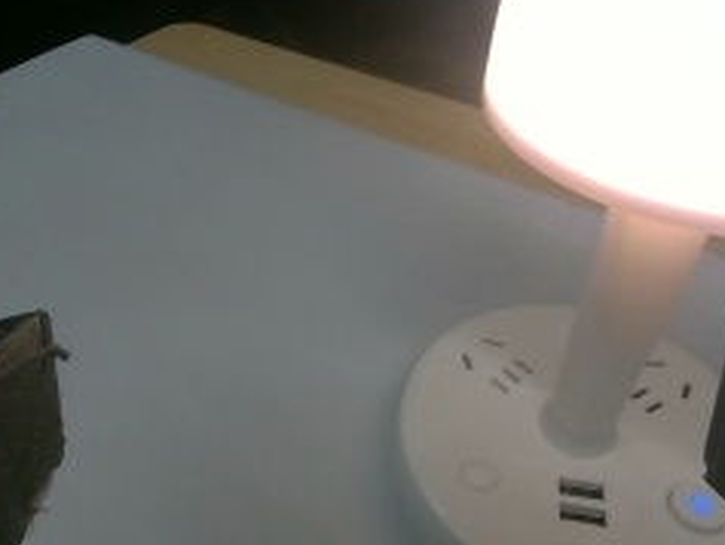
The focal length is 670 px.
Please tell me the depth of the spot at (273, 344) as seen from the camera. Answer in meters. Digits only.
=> 0.281
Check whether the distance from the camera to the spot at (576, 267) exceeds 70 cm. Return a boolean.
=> false
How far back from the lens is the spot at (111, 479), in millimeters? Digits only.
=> 231
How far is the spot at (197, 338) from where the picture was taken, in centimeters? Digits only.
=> 28.2
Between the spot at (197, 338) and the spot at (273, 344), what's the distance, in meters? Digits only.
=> 0.034
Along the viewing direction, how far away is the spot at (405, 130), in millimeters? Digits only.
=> 446
